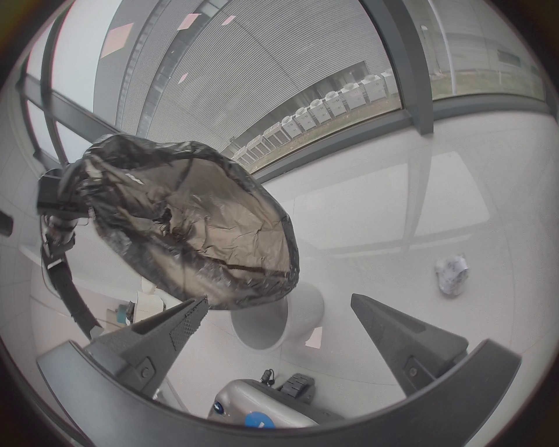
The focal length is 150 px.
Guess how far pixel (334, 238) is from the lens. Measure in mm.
Its depth is about 519 mm.
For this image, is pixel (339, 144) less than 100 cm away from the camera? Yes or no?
yes
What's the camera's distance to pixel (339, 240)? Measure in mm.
Estimated at 505 mm.
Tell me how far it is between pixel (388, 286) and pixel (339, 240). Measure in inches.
I'd say 8.7 in.
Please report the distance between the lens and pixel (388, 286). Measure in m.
Approximately 0.347 m.
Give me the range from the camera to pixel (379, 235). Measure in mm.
Its depth is about 415 mm.
